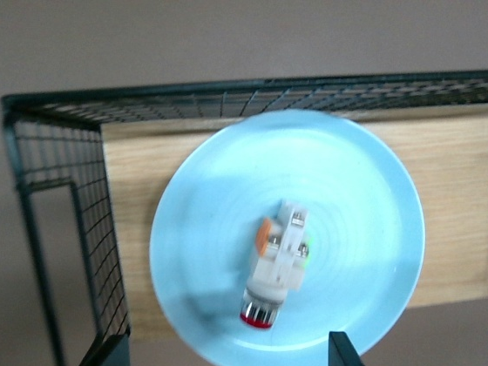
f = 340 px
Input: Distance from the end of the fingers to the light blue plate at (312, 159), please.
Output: The gap is 12.9 cm.
